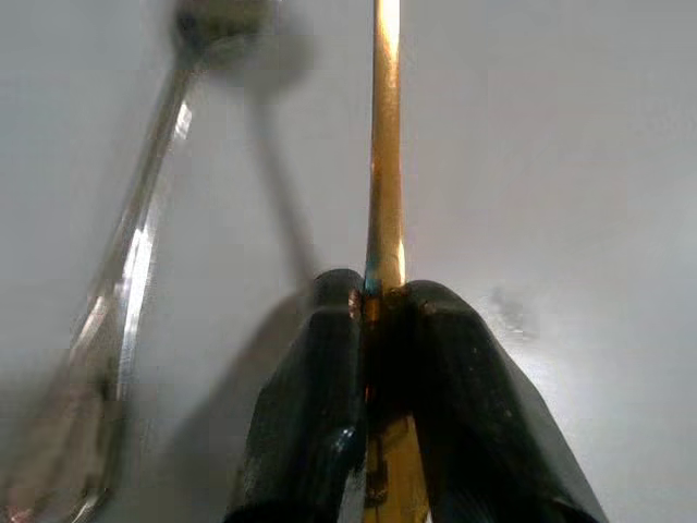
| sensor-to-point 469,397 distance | 0.060 m |
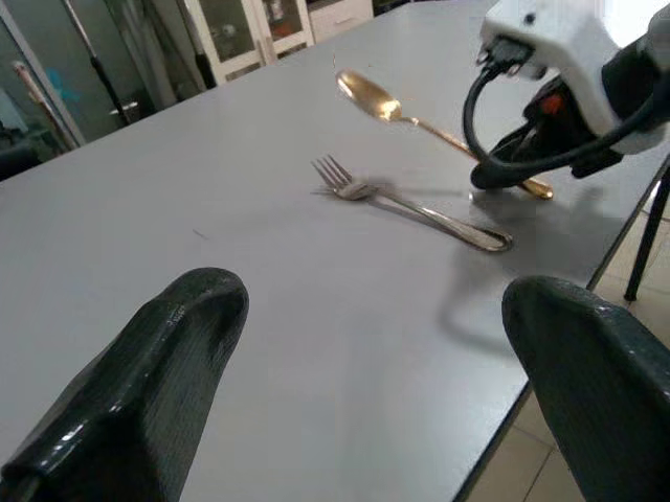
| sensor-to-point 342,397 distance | 0.204 m |
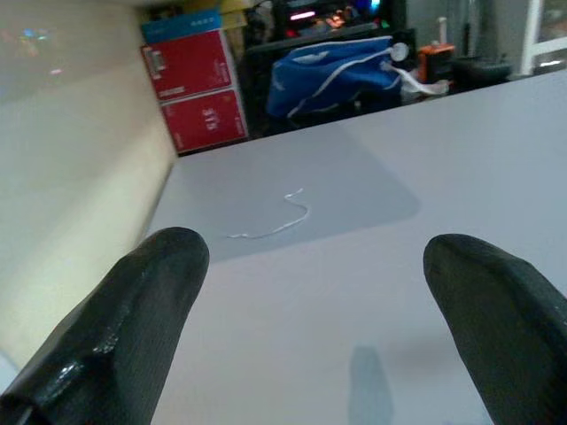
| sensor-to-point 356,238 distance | 0.347 m |
